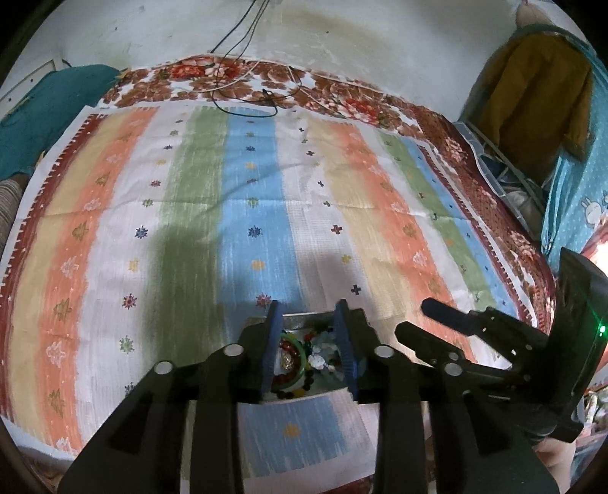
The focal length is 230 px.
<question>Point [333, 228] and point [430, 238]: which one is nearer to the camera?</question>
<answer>Point [333, 228] is closest.</answer>
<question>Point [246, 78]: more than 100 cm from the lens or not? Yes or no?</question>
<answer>no</answer>
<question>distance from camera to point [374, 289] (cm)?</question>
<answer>36.1 cm.</answer>
